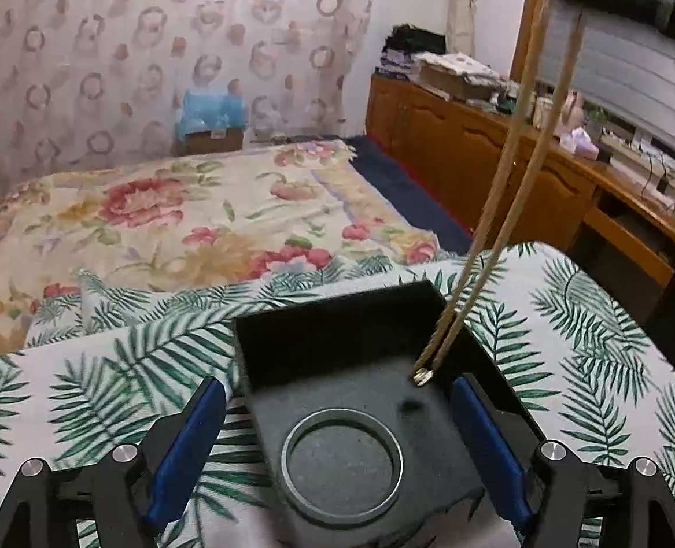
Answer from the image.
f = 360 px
What is the depth value of pixel (x=638, y=276)? Measure in inches. Digits only. Answer: 42.8
From pixel (x=531, y=482), how far is pixel (x=596, y=460)? Measure in inches. Digits only. Answer: 8.2
what depth is pixel (x=131, y=248) at
Measure in inches. Digits only. Answer: 29.3
Pixel (x=356, y=473) — depth? Measure in inches. Digits only. Answer: 6.8
How far away from the viewer does pixel (x=574, y=144) sit? Measure in inches. Digits only. Answer: 42.7
Straight-line distance, pixel (x=131, y=248) to pixel (x=356, y=473)? Measure in inches. Digits only. Answer: 30.5
What is the true 3D distance from pixel (x=574, y=144) to pixel (x=638, y=276)? Measure in inches. Digits only. Answer: 24.1
